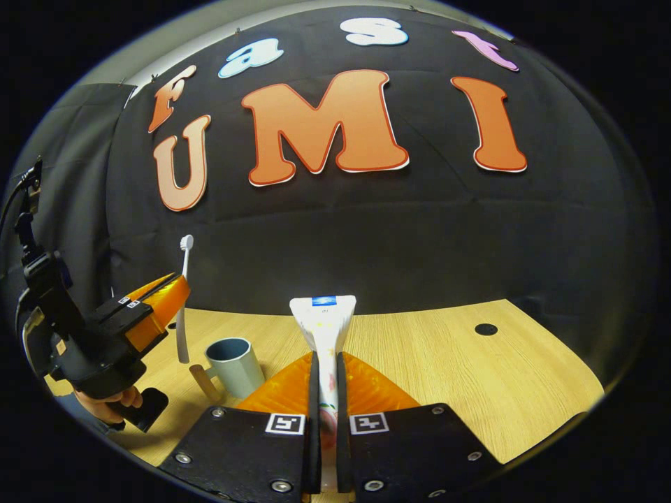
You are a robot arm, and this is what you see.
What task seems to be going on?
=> Putting toothpaste on a toothbrush
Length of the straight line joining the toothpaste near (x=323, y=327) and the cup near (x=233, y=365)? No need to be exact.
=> 7 inches
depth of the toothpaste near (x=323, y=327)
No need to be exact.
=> 6 inches
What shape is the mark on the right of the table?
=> It is round.
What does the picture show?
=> A gripper holds a white tube over a wooden table, with a second hand-held gripper holding a toothbrush near a cup, in front of a black curtain with colorful letters.
